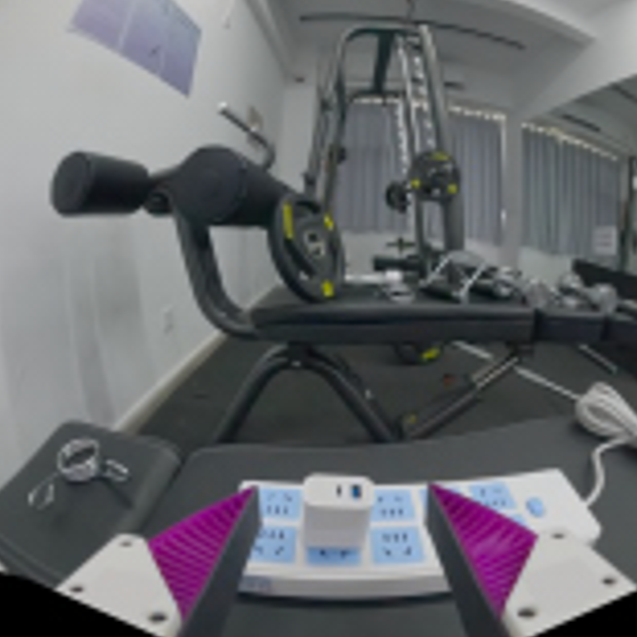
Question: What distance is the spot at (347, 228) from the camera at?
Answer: around 4.46 meters

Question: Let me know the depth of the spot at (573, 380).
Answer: around 1.77 meters

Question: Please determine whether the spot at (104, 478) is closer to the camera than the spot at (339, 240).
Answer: yes

